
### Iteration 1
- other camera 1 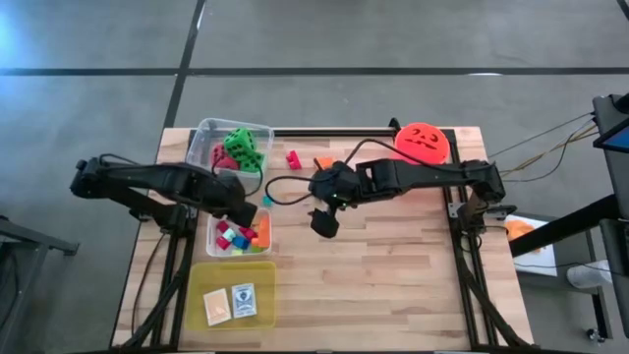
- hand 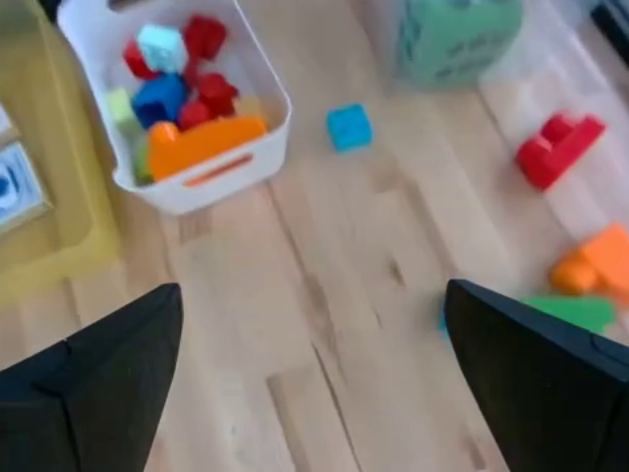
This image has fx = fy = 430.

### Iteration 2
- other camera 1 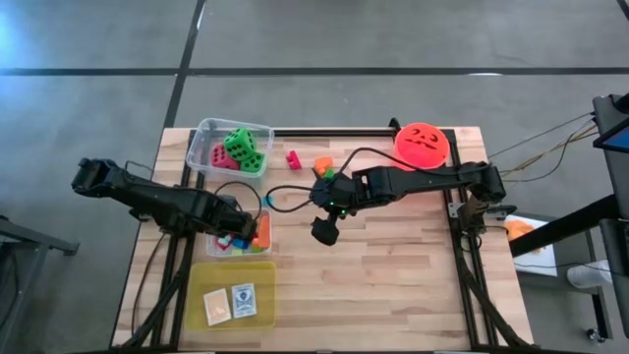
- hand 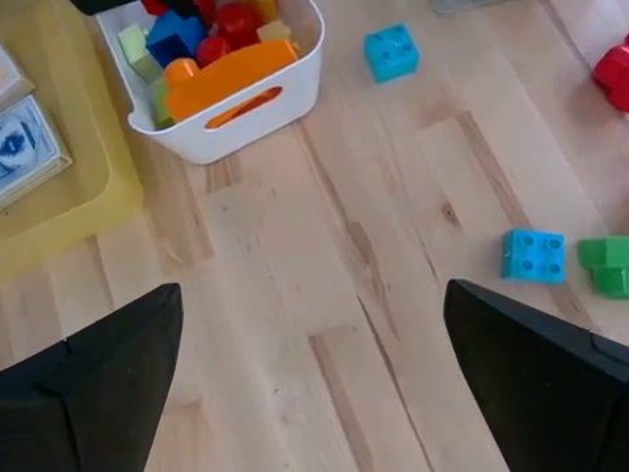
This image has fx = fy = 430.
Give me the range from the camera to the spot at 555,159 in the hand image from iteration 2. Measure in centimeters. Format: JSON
{"value_cm": 32.2}
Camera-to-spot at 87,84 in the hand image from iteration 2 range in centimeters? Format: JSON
{"value_cm": 30.5}
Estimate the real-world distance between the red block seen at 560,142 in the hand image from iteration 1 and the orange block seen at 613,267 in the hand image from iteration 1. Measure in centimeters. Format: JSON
{"value_cm": 10.7}
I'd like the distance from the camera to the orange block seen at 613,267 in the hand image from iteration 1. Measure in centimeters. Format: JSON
{"value_cm": 33.2}
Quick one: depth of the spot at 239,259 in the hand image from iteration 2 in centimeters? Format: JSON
{"value_cm": 32.4}
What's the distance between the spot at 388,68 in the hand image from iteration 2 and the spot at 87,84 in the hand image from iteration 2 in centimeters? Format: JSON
{"value_cm": 22.4}
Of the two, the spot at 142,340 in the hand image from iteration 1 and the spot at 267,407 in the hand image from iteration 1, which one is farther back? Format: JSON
{"value": "spot at 267,407 in the hand image from iteration 1"}
